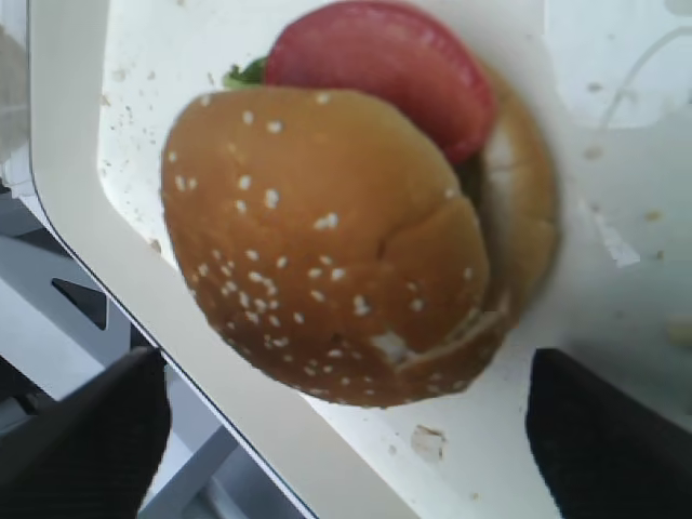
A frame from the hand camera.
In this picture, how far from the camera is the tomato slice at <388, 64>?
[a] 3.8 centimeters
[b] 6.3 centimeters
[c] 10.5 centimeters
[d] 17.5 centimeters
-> [c] 10.5 centimeters
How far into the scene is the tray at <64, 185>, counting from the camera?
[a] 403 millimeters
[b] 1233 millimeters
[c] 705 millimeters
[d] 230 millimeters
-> [d] 230 millimeters
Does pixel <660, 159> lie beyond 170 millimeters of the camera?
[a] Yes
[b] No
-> [b] No
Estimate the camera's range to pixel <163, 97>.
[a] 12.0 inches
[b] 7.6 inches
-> [b] 7.6 inches
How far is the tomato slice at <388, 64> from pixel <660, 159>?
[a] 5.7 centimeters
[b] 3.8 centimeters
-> [a] 5.7 centimeters
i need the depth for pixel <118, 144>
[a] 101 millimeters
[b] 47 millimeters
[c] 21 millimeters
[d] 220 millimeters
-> [d] 220 millimeters
